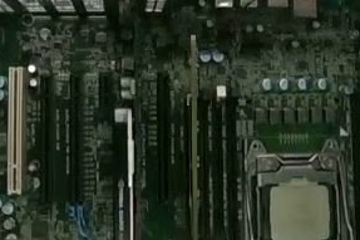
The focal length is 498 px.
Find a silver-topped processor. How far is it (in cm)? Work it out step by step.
Position in the image: (299, 212)
Opposite edges: (270, 213), (330, 213)
Size in pixels = 330 - 270 = 60 px
True size ~ 4.4 cm
Depth = focal length * true size / size in pixels = 498 * 4.4 / 60 = 36.5 cm
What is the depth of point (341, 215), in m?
0.357
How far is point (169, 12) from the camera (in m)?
0.357
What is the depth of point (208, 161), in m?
0.354
